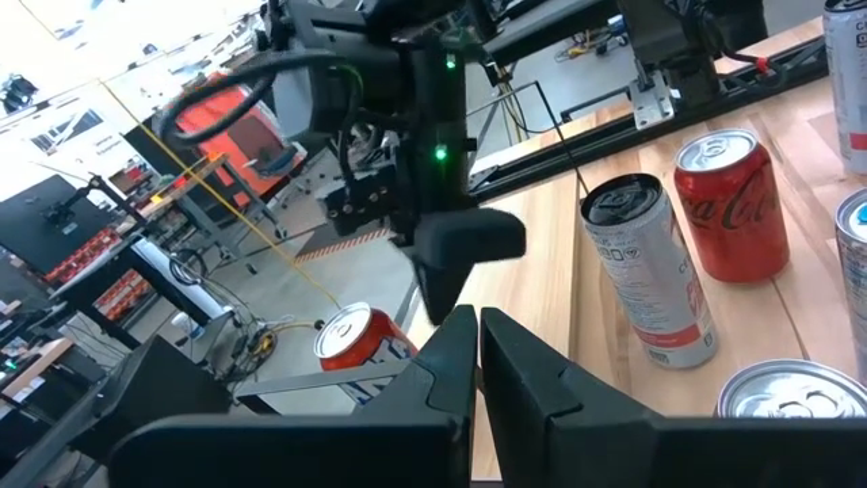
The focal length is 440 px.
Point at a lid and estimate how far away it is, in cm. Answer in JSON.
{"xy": [339, 336], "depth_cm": 33.6}
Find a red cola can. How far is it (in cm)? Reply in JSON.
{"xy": [724, 174], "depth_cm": 31.9}
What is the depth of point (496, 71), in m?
1.13
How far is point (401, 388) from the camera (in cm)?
6.5
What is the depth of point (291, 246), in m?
4.28
